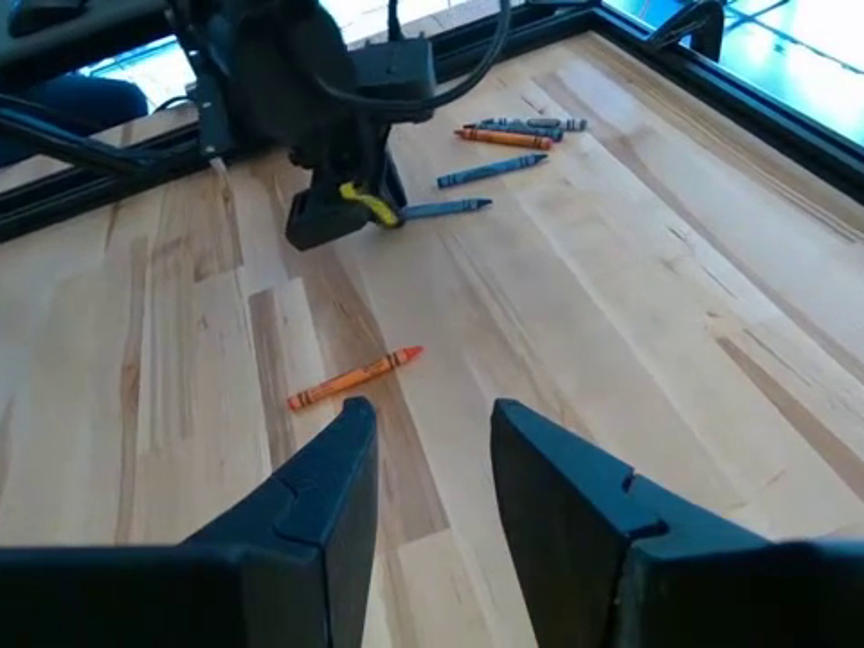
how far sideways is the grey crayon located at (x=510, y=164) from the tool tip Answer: 90 mm right
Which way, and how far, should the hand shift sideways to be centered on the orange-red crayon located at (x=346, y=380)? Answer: 37 mm left
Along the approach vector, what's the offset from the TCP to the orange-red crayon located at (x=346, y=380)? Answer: About 240 mm
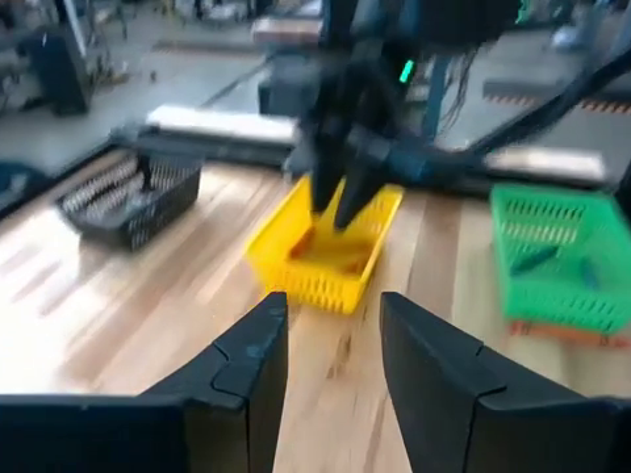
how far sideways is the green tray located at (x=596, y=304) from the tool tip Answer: 224 mm right
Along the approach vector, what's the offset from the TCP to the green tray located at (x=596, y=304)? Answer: About 202 mm
